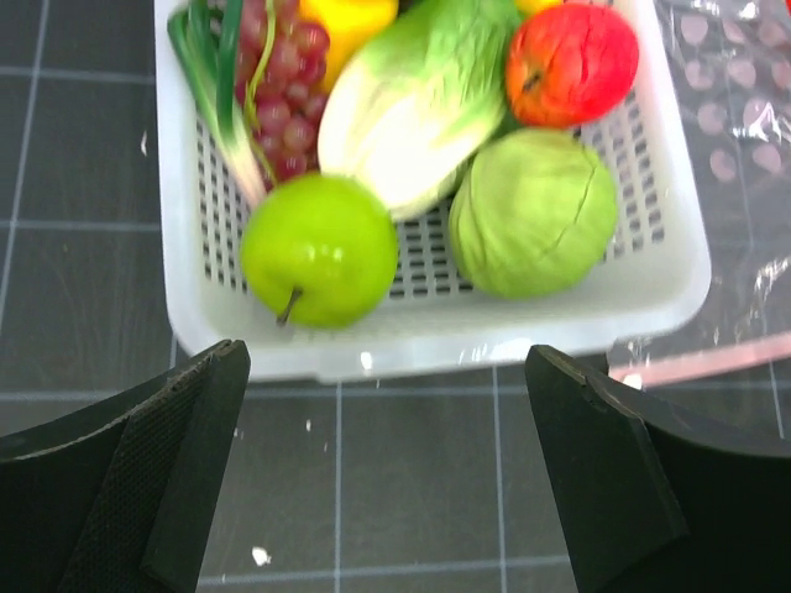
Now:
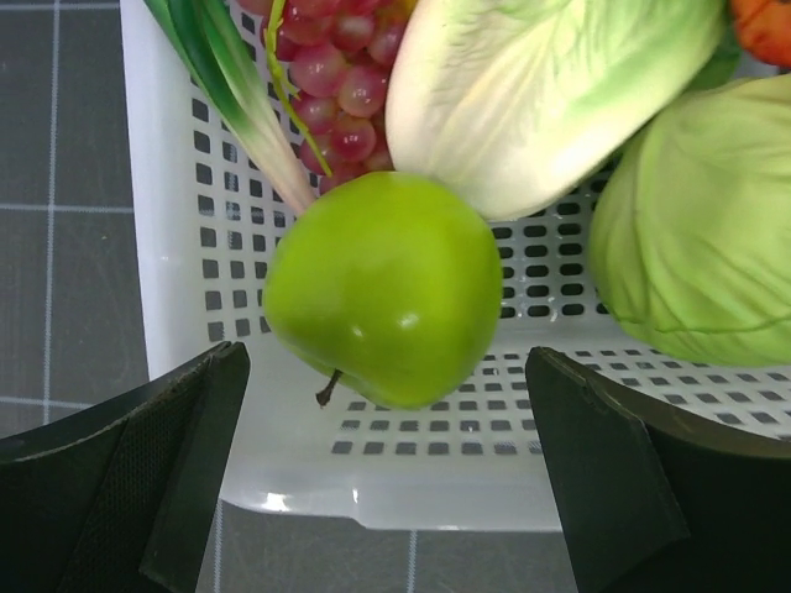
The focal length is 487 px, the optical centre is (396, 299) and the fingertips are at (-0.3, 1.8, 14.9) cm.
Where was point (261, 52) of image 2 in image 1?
[238, 102]
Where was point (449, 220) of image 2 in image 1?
[365, 201]
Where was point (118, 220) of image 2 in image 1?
[79, 234]
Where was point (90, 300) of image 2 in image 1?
[46, 301]
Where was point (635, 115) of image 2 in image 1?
[466, 149]
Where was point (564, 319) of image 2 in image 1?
[437, 296]
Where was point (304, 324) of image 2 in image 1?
[272, 265]
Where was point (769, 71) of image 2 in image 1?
[529, 130]
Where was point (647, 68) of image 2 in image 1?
[469, 125]
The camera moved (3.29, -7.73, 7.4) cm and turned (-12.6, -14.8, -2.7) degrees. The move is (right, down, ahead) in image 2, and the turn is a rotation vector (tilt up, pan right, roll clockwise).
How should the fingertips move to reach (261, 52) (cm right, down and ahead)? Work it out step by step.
Same point in image 1: (238, 102)
Lens distortion: small
With the camera's turn undone = (238, 102) rotated by (12.6, 14.8, 2.7) degrees = (371, -29)
Disparity in x = 371 - 261 = 110 px
Pixels from centre = 371 - 396 = -25 px
Depth = (focal length * move right - pixels from centre * move ahead) / disparity = (487 * 3.29 - (-25) * 7.4) / 110 = (1602.23 - (-185)) / 110 = 1787.23 / 110 = 16.2 cm
Right of the camera = (x - centre x) * depth / focal length = (261 - 396) * 16.2 / 487 = -4.5 cm
Down from the camera = (y - centre y) * depth / focal length = (52 - 299) * 16.2 / 487 = -8.2 cm
From the fingertips = (right, down, depth) - fingertips = (-4.5, -8.2, 16.2) - (-0.3, 1.8, 14.9) = (-4.2, -10.0, 1.3) cm
Between the fingers? no
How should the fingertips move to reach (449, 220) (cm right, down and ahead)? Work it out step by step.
Same point in image 1: (365, 201)
Lens distortion: small
With the camera's turn undone = (365, 201) rotated by (12.6, 14.8, 2.7) degrees = (503, 80)
Disparity in y = 80 - 220 = -140 px
Pixels from centre = 80 - 299 = -219 px
Depth = (focal length * move down - pixels from centre * move ahead) / disparity = (487 * (-7.73) - (-219) * 7.4) / (-140) = (-3764.51 - (-1620.6)) / (-140) = -2143.91 / (-140) = 15.3 cm
Right of the camera = (x - centre x) * depth / focal length = (449 - 396) * 15.3 / 487 = 1.7 cm
Down from the camera = (y - centre y) * depth / focal length = (220 - 299) * 15.3 / 487 = -2.5 cm
From the fingertips = (right, down, depth) - fingertips = (1.7, -2.5, 15.3) - (-0.3, 1.8, 14.9) = (2.0, -4.3, 0.4) cm
Between the fingers? no
